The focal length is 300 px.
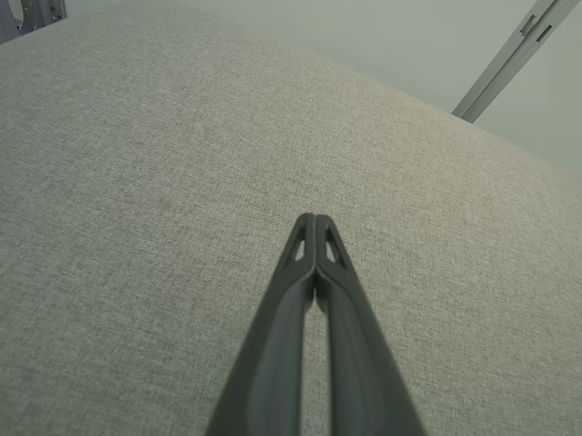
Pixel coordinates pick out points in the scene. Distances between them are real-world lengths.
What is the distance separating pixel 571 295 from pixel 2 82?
1.420 feet

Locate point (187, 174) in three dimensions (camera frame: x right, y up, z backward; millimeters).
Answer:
(-62, 27, -180)

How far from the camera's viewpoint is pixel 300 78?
294 mm

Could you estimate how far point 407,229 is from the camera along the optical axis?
0.675 ft

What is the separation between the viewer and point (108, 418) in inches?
4.42

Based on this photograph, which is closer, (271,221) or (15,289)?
(15,289)

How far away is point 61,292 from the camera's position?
129 mm

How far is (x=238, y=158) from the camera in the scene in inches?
7.82

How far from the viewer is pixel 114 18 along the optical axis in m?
0.27

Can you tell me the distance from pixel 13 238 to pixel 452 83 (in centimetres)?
72.4

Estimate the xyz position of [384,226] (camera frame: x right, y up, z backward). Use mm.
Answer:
(64, -6, -202)

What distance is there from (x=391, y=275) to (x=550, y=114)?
0.71 meters

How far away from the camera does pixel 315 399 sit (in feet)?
0.44

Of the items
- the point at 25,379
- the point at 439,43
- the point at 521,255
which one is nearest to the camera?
the point at 25,379

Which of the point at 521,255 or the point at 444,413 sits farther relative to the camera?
the point at 521,255

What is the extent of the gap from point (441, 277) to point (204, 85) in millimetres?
229

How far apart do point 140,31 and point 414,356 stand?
0.34 m

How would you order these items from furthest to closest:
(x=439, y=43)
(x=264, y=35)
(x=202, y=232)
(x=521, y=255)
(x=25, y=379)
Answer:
1. (x=439, y=43)
2. (x=264, y=35)
3. (x=521, y=255)
4. (x=202, y=232)
5. (x=25, y=379)

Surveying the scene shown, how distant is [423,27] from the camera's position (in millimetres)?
534

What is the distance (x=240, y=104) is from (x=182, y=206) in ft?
0.36

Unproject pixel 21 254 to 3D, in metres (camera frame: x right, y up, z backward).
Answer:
(-0.119, -0.016, -0.133)

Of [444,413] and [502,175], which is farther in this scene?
[502,175]

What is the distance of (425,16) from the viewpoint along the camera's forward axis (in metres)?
0.52
